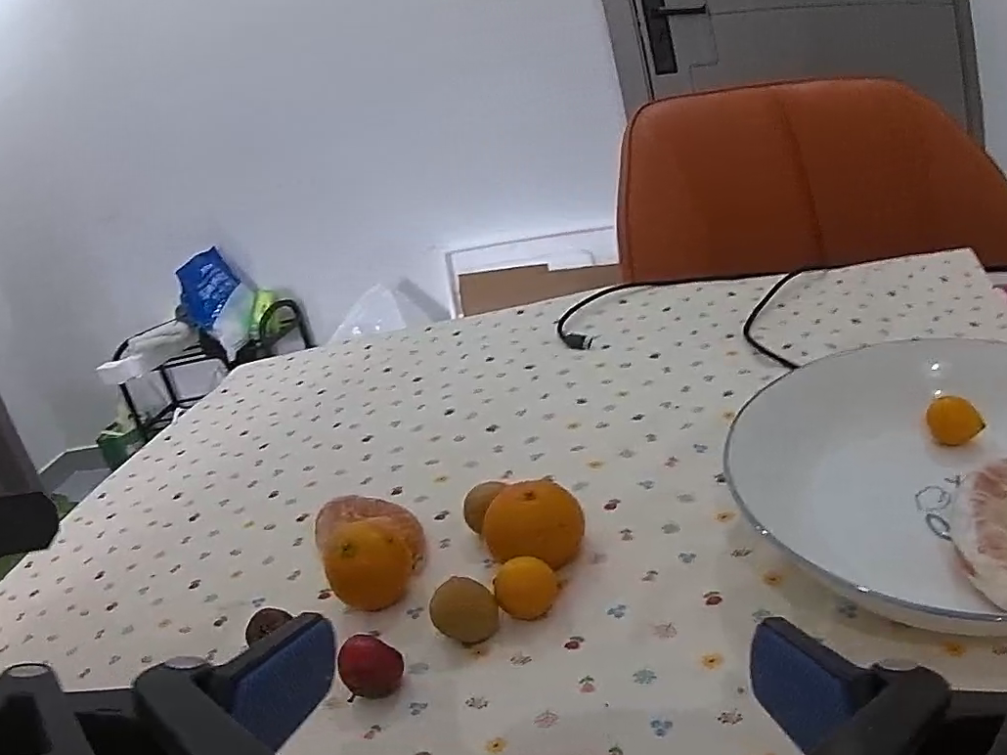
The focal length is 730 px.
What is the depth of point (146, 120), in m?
1.800
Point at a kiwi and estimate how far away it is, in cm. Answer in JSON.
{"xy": [462, 607], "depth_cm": 27.9}
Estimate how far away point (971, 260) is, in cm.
52.6
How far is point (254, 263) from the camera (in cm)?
198.9
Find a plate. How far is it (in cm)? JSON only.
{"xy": [838, 470], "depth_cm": 31.7}
